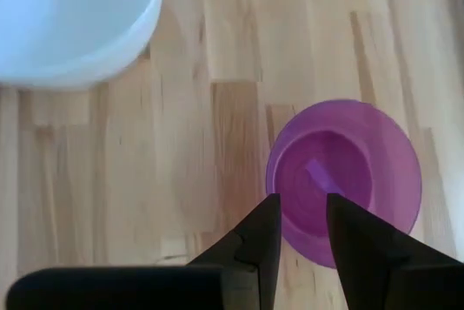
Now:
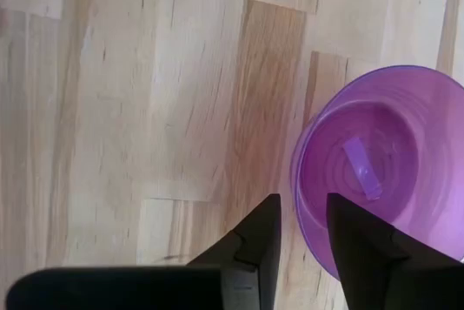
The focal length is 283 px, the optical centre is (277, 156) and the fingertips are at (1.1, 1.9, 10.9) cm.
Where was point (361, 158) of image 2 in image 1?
[321, 174]
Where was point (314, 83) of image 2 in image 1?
[272, 126]
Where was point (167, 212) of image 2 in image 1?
[181, 244]
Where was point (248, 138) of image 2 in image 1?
[232, 179]
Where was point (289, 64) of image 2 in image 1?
[251, 117]
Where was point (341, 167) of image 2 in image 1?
[308, 184]
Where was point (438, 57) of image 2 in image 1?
[360, 88]
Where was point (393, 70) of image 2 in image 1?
[322, 105]
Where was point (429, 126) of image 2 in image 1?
[369, 140]
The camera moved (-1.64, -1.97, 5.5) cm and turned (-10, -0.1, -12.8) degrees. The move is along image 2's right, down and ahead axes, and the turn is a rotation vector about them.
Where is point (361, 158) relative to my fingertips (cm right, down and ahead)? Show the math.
Same point in image 1: (321, 174)
Lens distortion: small
Without the rotation = (321, 174) rotated by (10, 0.1, 12.8) degrees = (322, 134)
Shift in x = 322 - 361 = -39 px
Pixels from centre = 322 - 277 = 45 px
Depth = (focal length * move right - pixels from centre * move ahead) / shift = (283 * (-1.64) - 45 * 5.5) / (-39) = (-464.12 - 247.5) / (-39) = -711.62 / (-39) = 18.2 cm
Right of the camera = (x - centre x) * depth / focal length = (361 - 277) * 18.2 / 283 = 5.4 cm
Down from the camera = (y - centre y) * depth / focal length = (158 - 156) * 18.2 / 283 = 0.1 cm
From the fingertips = (right, down, depth) - fingertips = (5.4, 0.1, 18.2) - (1.1, 1.9, 10.9) = (4.3, -1.8, 7.3) cm
Would closing now pinch that exact spot? no
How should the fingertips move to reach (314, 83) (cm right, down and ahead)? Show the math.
Same point in image 1: (272, 126)
Lens distortion: small
Without the rotation = (272, 126) rotated by (10, 0.1, 12.8) degrees = (285, 75)
Shift in x = 285 - 314 = -29 px
Pixels from centre = 285 - 277 = 8 px
Depth = (focal length * move right - pixels from centre * move ahead) / shift = (283 * (-1.64) - 8 * 5.5) / (-29) = (-464.12 - 44) / (-29) = -508.12 / (-29) = 17.5 cm
Right of the camera = (x - centre x) * depth / focal length = (314 - 277) * 17.5 / 283 = 2.3 cm
Down from the camera = (y - centre y) * depth / focal length = (83 - 156) * 17.5 / 283 = -4.5 cm
From the fingertips = (right, down, depth) - fingertips = (2.3, -4.5, 17.5) - (1.1, 1.9, 10.9) = (1.2, -6.4, 6.6) cm
Would closing now pinch that exact spot? no
